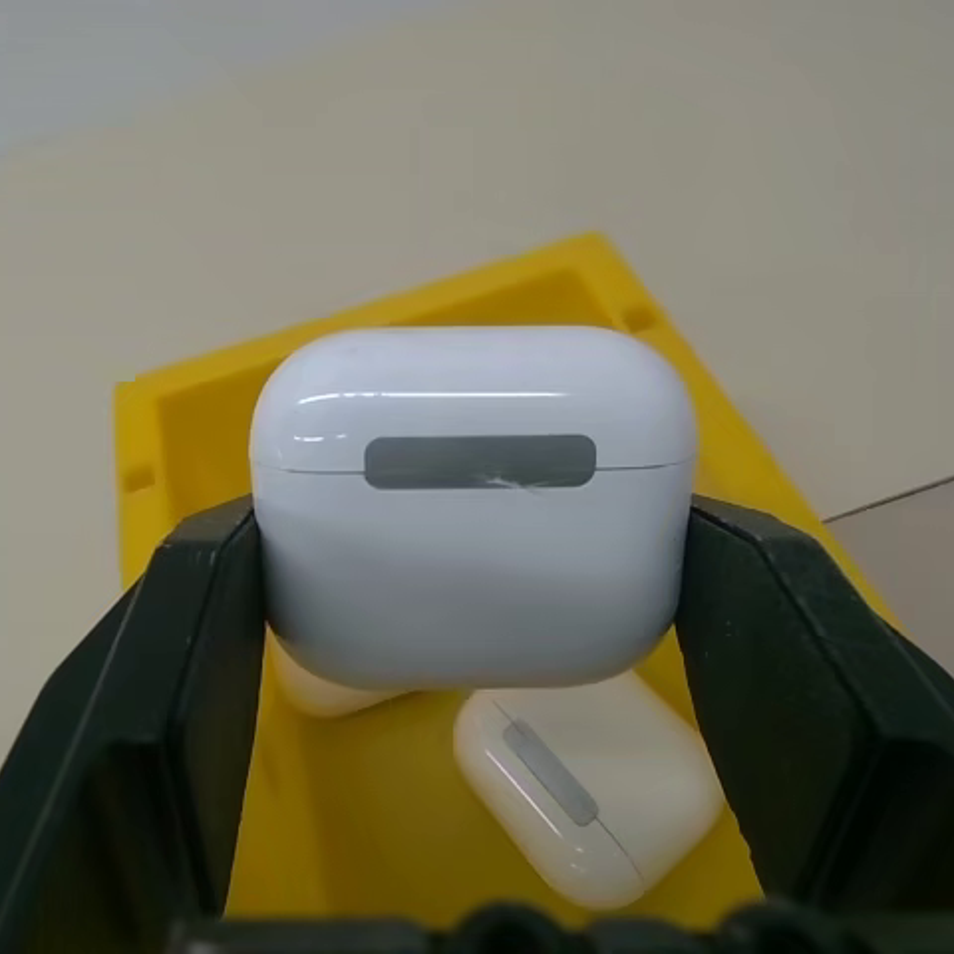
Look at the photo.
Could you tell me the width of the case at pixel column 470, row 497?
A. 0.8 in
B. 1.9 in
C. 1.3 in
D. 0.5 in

B

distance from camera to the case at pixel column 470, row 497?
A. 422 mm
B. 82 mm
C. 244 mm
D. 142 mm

B

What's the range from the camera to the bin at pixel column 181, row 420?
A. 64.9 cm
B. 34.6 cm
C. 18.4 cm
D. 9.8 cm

C

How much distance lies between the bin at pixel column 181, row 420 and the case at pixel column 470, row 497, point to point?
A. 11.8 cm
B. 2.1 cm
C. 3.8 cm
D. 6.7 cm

A

